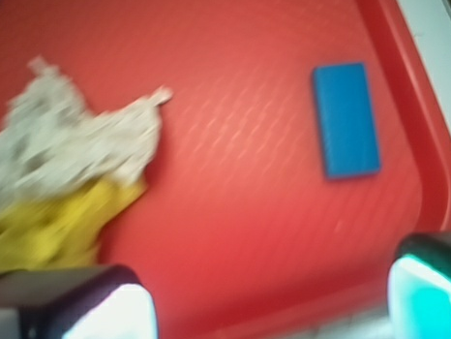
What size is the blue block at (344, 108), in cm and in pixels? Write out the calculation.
Actual size: about 6.7 cm
Opposite edges: (338, 65), (354, 175)
Size in the image = sqrt((354 - 338)^2 + (175 - 65)^2) = 111 px
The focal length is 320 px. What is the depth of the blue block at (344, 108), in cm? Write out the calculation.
Depth = focal length * actual size / size in the image = 320 * 6.7 / 111 = 19.3 cm
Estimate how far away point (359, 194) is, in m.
0.192
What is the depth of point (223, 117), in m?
0.198
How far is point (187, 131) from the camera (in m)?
0.197
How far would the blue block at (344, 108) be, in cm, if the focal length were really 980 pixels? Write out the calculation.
Depth = focal length * actual size / size in the image = 980 * 6.7 / 111 = 59.2 cm
